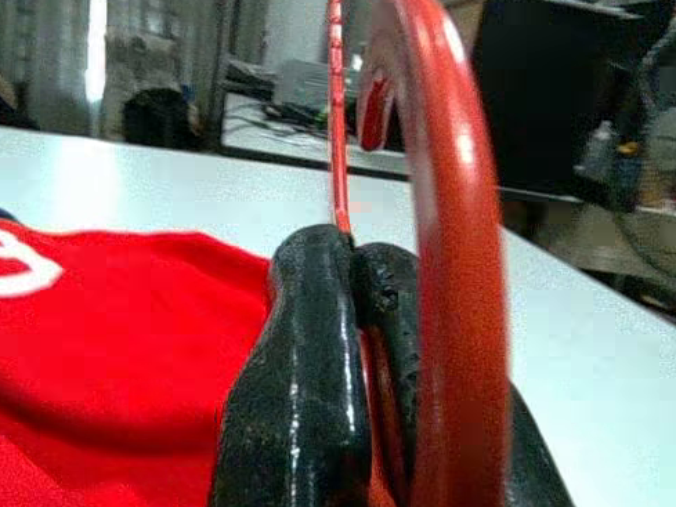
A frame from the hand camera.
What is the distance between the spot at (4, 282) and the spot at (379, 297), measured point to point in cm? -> Approximately 21.2 centimeters.
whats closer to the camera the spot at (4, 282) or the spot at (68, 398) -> The spot at (68, 398) is closer to the camera.
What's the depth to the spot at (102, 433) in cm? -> I'd estimate 19.0 centimeters.
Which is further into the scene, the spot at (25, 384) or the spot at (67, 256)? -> The spot at (67, 256) is the more distant one.
